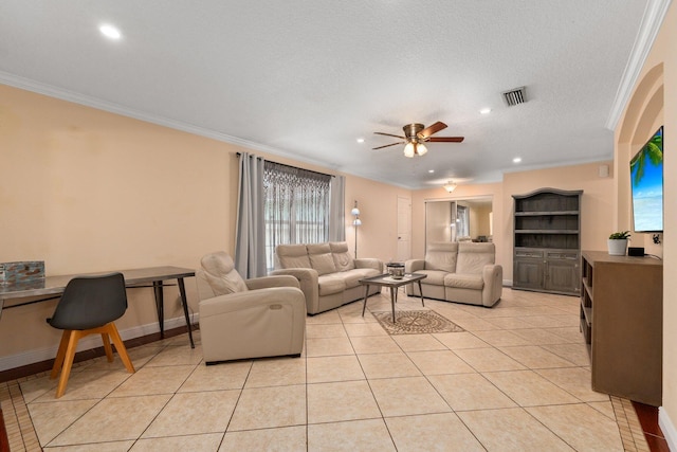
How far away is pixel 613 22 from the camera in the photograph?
1.93 metres

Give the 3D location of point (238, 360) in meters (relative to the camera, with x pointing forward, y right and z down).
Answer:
(2.80, -0.91, 1.22)

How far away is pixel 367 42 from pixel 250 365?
8.98 feet

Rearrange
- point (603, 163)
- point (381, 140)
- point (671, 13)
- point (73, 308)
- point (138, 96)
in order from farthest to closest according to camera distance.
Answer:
point (603, 163)
point (381, 140)
point (138, 96)
point (73, 308)
point (671, 13)

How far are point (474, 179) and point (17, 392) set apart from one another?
8.00 metres

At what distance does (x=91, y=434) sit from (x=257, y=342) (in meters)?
1.22

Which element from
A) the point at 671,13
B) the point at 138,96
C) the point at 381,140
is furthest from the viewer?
the point at 381,140

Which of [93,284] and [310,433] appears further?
[93,284]

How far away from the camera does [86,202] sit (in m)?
3.04

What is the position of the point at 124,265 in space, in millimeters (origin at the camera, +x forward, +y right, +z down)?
(3289, -2279, 416)

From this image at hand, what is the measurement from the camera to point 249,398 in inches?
85.5

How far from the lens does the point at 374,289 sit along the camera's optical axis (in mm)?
5453

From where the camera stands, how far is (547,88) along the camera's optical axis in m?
2.79

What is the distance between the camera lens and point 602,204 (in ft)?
17.7

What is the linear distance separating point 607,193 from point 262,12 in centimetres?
626

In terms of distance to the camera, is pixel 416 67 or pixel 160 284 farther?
pixel 160 284

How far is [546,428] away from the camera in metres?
1.83

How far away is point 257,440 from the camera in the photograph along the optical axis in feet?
5.71

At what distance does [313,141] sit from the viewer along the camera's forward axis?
4445 millimetres

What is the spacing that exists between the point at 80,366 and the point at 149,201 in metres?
1.71

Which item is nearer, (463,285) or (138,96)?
(138,96)

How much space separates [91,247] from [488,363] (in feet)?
12.8

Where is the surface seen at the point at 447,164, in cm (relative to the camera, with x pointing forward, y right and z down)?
(588, 208, -117)
